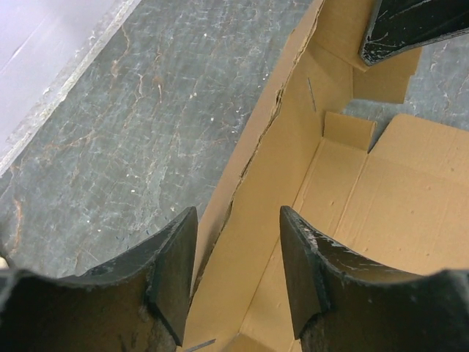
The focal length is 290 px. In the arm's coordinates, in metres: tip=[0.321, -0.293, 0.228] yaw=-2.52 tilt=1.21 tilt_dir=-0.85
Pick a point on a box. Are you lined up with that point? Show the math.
Box: at (393, 202)
Going straight down, the gripper lands at: (279, 245)
Gap right in the image ≈ 0.132 m
Gap up in the image ≈ 0.046 m
Image right, in the arm's axes = (cos(yaw), sin(yaw)) = (cos(-2.52), sin(-2.52)) = (-0.813, -0.582)
Image up, in the arm's axes = (-sin(yaw), cos(yaw)) = (0.582, -0.813)
Move = gap right × image right + gap up × image up = 0.132 × (-0.813, -0.582) + 0.046 × (0.582, -0.813) = (-0.081, -0.114) m
Goal = tip + move = (0.321, -0.293) + (-0.081, -0.114) = (0.240, -0.407) m
Distance to move = √((-0.081)² + (-0.114)²) = 0.140 m
Lined up (within 0.02 m)? 0.140 ≥ 0.02, so no
